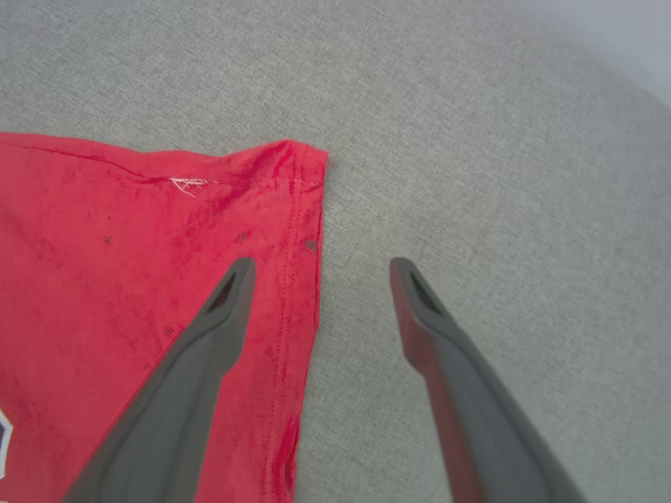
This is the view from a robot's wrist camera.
Taking depth into account, what's the distance between pixel (662,108) and pixel (421,251)?
=> Looks like 25.6 cm.
Tell me how far it is between pixel (363,299) and pixel (7,282).
=> I'd say 19.2 cm.
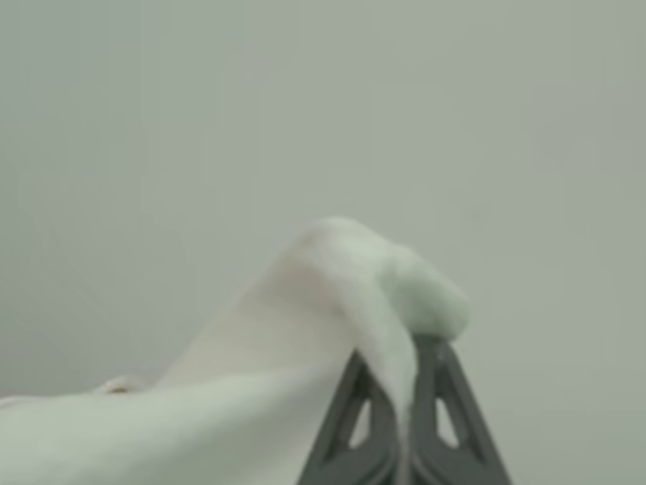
Taking depth into account, what's the distance between pixel (42,336) and pixel (582,232)?
=> Looks like 43.0 cm.
Tell me how far it is between pixel (145,351) and pixel (588,30).
=> I'd say 40.5 cm.
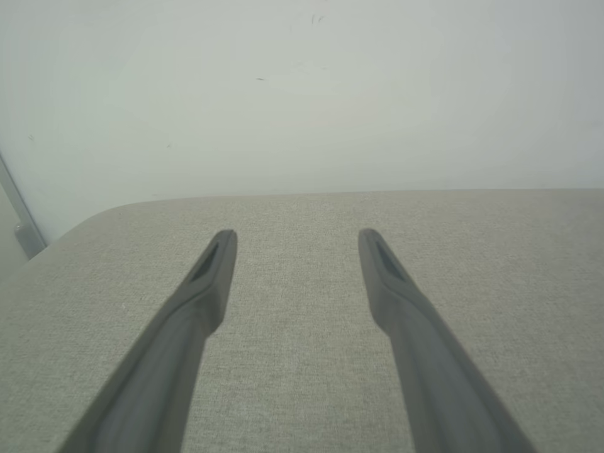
Taking depth into account, what's the distance between pixel (497,204) and pixel (577,224)?
=> Looks like 9.2 cm.
Tell me how far it is between pixel (584,140) and pixel (104,154).
=> I'd say 100.2 cm.
